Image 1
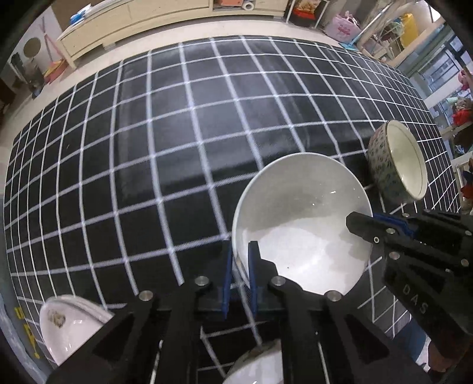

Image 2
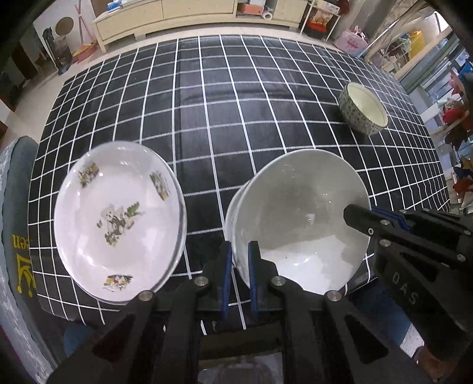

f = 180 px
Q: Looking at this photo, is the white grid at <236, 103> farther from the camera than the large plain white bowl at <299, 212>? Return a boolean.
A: true
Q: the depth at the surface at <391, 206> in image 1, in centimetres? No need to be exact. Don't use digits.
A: nineteen centimetres
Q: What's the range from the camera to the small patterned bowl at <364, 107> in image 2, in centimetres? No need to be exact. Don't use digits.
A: twenty-eight centimetres
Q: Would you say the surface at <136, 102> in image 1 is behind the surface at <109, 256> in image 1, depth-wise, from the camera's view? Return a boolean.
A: true
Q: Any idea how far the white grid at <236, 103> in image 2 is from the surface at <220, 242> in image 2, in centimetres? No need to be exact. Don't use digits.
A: twenty-two centimetres
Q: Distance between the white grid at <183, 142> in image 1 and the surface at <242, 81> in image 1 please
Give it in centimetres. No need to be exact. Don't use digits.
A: twelve centimetres
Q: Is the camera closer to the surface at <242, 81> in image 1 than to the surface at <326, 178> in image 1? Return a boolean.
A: false
